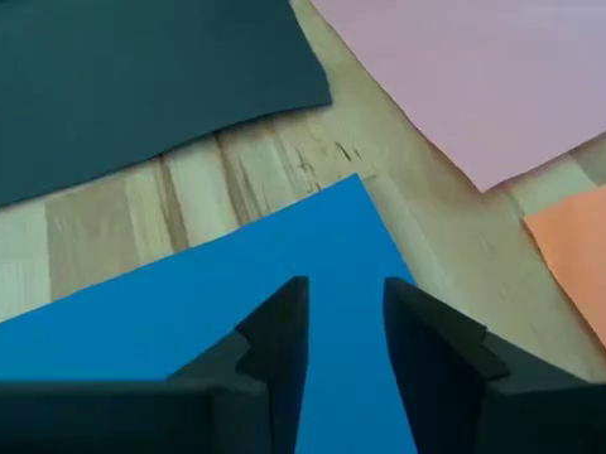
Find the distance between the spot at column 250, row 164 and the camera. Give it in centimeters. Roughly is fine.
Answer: 22 centimeters
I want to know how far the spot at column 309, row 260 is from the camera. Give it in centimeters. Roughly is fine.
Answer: 19 centimeters
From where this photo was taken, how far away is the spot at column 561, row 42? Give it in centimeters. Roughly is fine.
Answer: 24 centimeters
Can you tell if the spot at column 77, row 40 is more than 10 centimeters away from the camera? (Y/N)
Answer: Y
